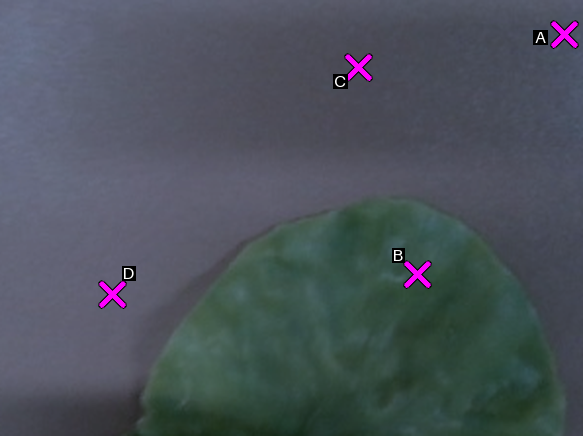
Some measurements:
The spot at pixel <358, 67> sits 19.1 centimetres from the camera.
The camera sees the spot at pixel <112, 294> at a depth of 19.4 centimetres.
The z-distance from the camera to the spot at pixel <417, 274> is 19.8 centimetres.
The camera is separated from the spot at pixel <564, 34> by 19.5 centimetres.
